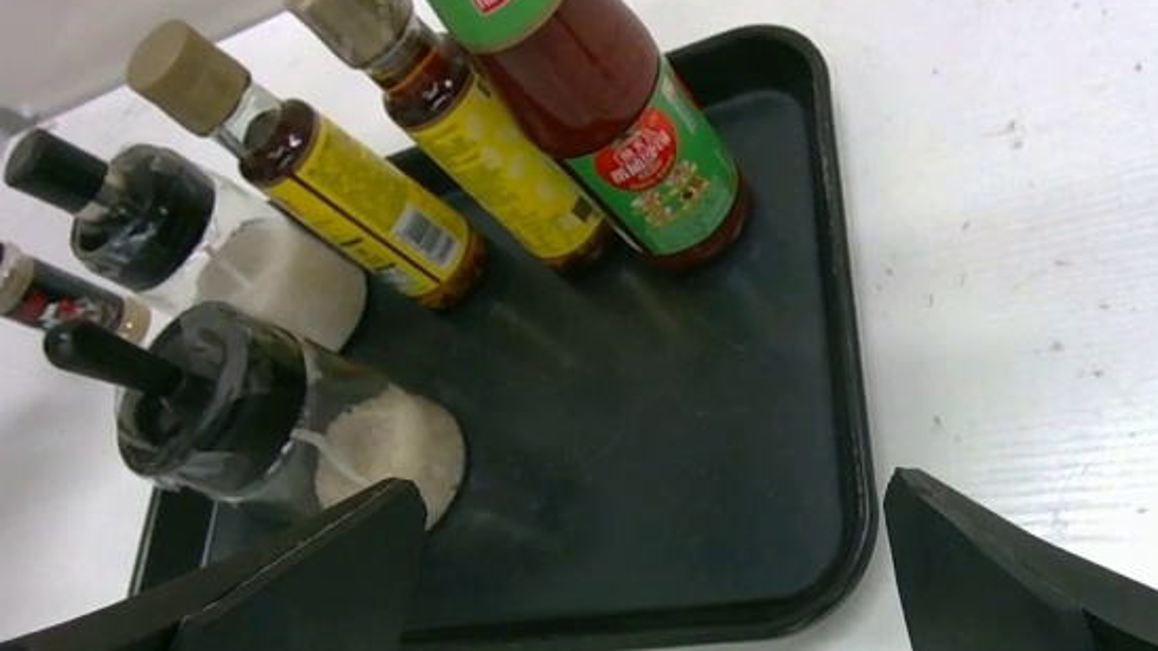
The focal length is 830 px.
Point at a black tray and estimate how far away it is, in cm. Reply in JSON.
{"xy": [668, 493], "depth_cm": 30.2}
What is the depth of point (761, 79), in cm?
34.6
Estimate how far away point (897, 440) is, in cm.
27.3
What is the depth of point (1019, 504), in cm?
25.0
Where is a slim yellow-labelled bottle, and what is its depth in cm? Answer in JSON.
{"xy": [311, 168], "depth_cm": 30.5}
